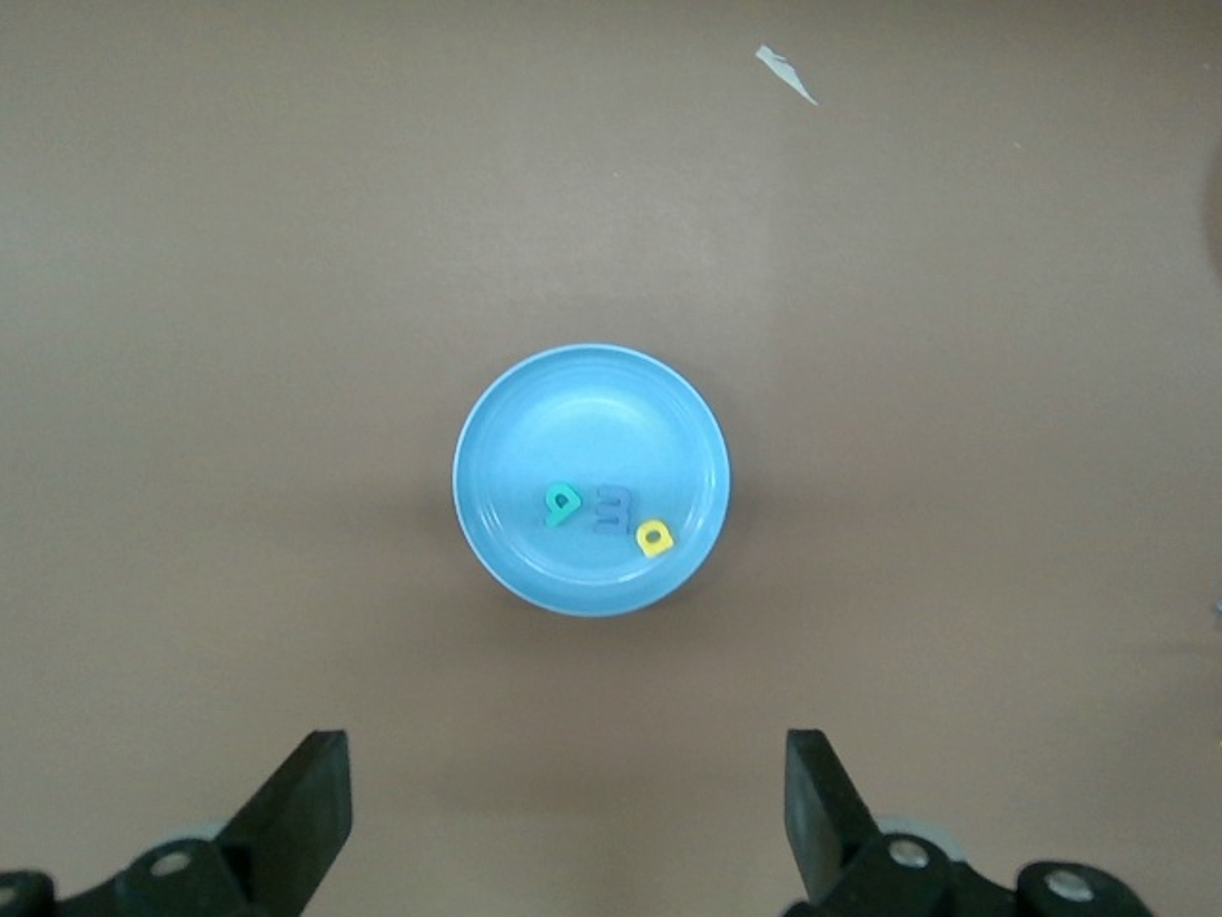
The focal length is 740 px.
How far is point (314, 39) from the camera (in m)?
0.508
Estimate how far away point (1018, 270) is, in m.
0.537
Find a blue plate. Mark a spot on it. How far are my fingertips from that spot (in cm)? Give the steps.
Where the fingertips would meet: at (570, 746), depth ≈ 16.4 cm
Blue plate: at (592, 463), depth ≈ 54.6 cm
Ahead = object depth - fingertip depth = 54.6 - 16.4 = 38.2 cm
Right of the fingertips ≈ -0.7 cm
Down from the fingertips ≈ -6.5 cm
Total distance = sqrt(ahead^2 + right^2 + down^2) = sqrt(38.2^2 + (-0.7)^2 + (-6.5)^2) = 38.8 cm
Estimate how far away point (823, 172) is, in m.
0.525
